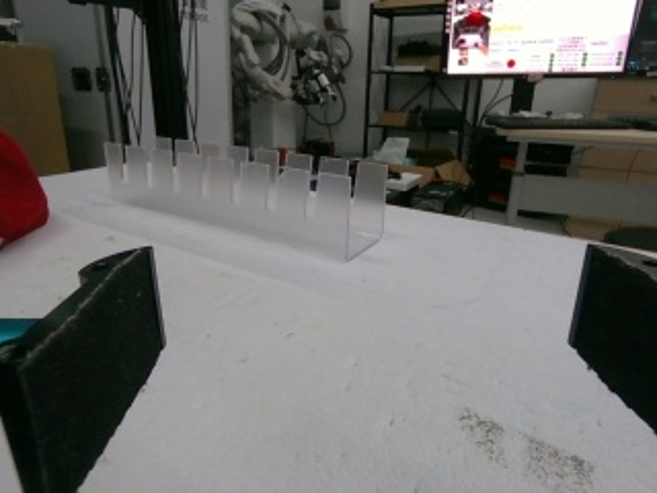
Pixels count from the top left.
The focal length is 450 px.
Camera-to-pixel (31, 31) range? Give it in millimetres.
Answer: It's roughly 2228 millimetres from the lens.
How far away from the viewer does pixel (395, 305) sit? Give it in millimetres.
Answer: I'd say 286 millimetres.
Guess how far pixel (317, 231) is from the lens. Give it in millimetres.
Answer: Close to 353 millimetres.
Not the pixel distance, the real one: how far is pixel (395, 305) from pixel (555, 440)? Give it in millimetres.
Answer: Close to 123 millimetres.
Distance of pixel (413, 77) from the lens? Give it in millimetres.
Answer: Maybe 3333 millimetres.
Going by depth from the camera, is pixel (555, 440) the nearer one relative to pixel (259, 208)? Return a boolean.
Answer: true
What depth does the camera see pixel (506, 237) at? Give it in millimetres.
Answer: Its depth is about 414 millimetres.
